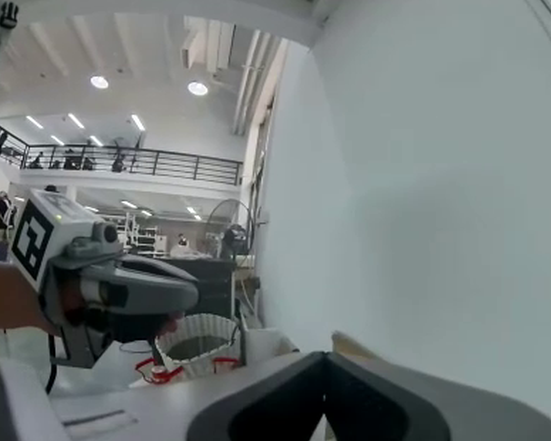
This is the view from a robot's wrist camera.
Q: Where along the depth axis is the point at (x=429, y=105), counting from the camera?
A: 0.374 meters
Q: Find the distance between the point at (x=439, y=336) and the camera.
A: 0.271 meters
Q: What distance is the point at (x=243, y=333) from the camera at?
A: 1.040 meters
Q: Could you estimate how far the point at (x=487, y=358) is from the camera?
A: 0.178 meters
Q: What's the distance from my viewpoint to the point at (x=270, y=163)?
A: 2.123 meters
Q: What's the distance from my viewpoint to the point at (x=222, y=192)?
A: 6.488 meters
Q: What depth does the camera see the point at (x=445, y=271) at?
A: 0.293 meters
